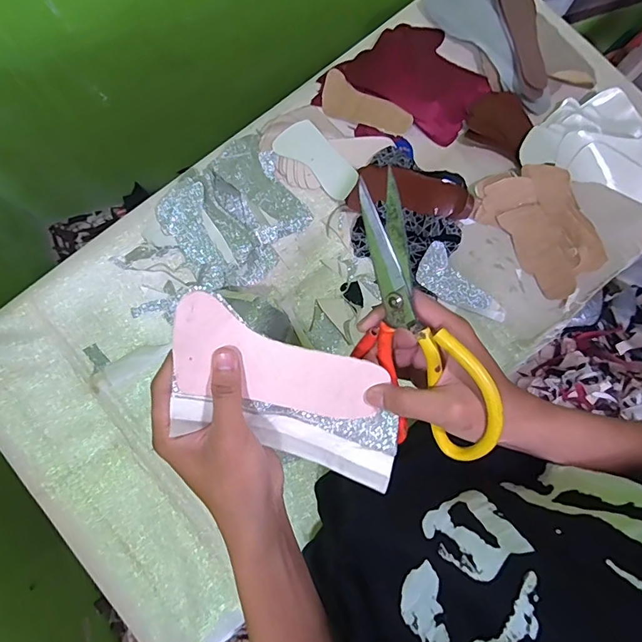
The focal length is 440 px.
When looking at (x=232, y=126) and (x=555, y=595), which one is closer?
(x=555, y=595)

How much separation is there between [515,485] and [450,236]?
1.533 feet

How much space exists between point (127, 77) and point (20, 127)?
1.001ft

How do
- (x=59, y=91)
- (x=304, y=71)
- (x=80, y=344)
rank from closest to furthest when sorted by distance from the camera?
(x=80, y=344) → (x=59, y=91) → (x=304, y=71)

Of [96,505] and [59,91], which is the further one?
[59,91]

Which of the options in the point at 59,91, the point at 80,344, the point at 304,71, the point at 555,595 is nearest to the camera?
the point at 555,595

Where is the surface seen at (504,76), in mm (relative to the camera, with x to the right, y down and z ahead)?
(318, -424, 758)

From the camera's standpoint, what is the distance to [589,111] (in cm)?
75.1

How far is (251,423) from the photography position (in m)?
0.335

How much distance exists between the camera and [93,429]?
26.59 inches

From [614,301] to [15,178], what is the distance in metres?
1.948

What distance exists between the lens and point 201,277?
0.715m

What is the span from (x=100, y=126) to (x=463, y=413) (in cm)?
131.0

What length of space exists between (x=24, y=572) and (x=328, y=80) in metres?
1.165

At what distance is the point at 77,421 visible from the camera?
2.210ft

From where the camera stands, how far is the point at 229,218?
0.713 metres

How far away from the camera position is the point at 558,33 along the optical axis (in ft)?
2.554

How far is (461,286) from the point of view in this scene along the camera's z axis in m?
0.718

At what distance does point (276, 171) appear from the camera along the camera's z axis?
743 mm

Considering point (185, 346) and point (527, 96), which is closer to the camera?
point (185, 346)

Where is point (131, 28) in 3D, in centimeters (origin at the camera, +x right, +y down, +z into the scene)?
(-44.0, -67.7, 101.5)

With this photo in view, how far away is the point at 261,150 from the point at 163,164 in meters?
0.848

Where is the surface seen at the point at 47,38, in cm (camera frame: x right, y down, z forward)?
(-56.4, -58.2, 90.3)
